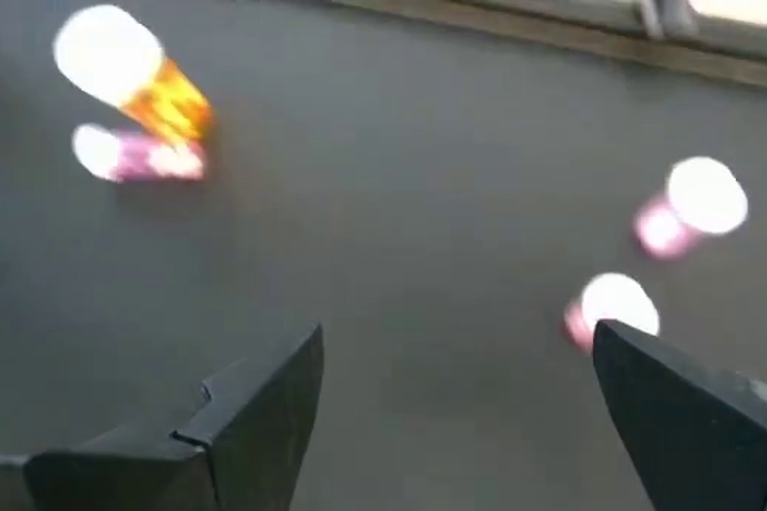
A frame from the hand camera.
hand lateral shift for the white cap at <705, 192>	10.7 centimeters right
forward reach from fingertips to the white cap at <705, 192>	10.4 centimeters
